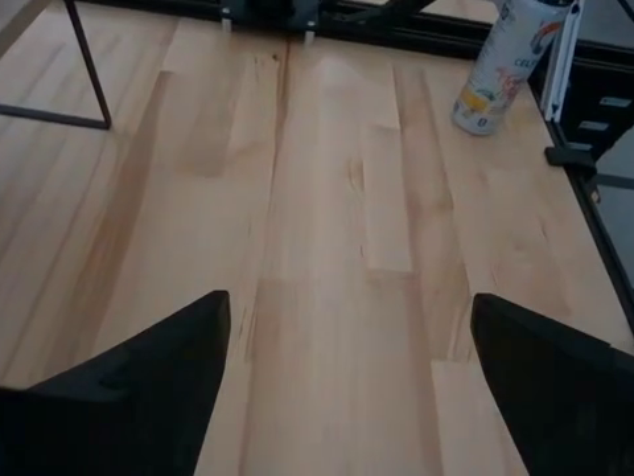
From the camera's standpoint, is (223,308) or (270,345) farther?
(270,345)

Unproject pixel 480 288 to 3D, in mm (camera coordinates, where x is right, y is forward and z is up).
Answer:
(146, 378, -46)

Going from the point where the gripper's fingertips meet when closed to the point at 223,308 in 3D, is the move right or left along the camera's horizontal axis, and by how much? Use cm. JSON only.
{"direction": "left", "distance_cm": 3.3}

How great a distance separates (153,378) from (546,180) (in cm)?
50.4

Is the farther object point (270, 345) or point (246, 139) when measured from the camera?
point (246, 139)

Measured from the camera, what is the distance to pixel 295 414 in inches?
11.66

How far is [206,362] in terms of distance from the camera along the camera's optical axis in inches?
3.39

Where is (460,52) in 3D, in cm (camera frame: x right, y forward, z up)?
(19.8, 58.7, 25.6)

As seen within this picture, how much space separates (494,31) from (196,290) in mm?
378

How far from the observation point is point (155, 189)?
15.35 inches

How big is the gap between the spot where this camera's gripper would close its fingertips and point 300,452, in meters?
0.21

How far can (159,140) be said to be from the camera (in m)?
0.42

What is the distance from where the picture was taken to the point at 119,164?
0.40m

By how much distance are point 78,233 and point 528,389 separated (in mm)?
362

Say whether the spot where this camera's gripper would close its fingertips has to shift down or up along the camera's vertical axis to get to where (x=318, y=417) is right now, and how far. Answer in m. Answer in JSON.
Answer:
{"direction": "down", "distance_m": 0.105}

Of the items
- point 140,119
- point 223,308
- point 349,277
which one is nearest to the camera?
point 223,308

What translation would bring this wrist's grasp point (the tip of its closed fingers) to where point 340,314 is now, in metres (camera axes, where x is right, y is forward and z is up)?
(0.007, 0.236, -0.041)

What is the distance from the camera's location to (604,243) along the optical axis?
0.43 metres

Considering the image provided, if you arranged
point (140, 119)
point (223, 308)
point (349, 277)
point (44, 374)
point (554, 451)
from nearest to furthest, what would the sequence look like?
point (554, 451) < point (223, 308) < point (44, 374) < point (349, 277) < point (140, 119)

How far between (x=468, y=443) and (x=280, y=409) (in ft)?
0.45

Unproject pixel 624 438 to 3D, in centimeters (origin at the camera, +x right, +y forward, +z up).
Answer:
(4.5, 6.0, -2.9)

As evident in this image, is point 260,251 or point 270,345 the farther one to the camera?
point 260,251

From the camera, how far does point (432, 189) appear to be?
1.444 ft

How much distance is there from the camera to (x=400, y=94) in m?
0.53

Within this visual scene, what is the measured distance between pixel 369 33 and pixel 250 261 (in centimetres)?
37.9

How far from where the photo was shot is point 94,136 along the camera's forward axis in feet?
1.37
